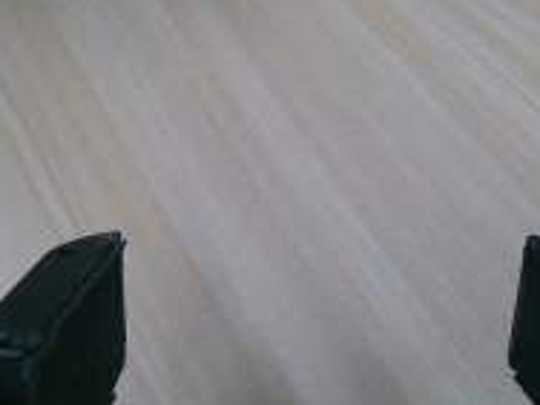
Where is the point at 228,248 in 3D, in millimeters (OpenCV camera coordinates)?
(-10, 11, 153)

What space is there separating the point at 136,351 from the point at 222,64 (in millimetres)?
90

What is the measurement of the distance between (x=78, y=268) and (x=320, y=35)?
0.130m

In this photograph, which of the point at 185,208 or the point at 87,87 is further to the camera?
the point at 87,87

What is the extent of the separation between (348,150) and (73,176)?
7.4 cm

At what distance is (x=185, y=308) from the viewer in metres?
0.145

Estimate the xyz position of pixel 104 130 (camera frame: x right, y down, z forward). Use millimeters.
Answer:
(-46, -20, 175)

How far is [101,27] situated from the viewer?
0.198 metres

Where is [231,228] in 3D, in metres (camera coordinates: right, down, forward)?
(-0.010, 0.007, 0.157)

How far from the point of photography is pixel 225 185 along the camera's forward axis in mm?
164

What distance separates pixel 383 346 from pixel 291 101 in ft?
0.244

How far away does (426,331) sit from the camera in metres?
0.140

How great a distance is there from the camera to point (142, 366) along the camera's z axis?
0.138 m

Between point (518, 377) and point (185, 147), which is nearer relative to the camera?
point (518, 377)

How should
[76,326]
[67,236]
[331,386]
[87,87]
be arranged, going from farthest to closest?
[87,87]
[67,236]
[331,386]
[76,326]

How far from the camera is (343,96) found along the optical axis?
17.9 cm

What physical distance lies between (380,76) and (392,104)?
0.036 ft

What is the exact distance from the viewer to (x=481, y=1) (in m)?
0.197

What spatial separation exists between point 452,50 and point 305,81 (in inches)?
1.76

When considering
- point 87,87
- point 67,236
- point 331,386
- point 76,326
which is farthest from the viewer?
point 87,87

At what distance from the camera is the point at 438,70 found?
0.598 feet

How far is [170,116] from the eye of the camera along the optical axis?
17.7cm
